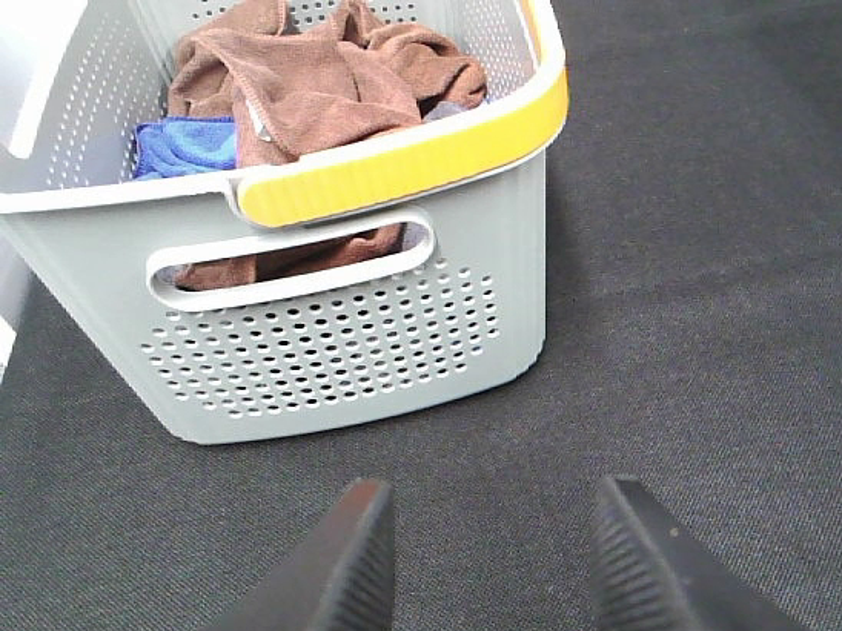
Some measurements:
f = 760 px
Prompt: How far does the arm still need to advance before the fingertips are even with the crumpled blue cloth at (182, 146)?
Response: Looks like 40.3 cm.

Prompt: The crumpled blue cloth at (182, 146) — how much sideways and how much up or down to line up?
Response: Slide 19.1 cm to the left and 1.1 cm up.

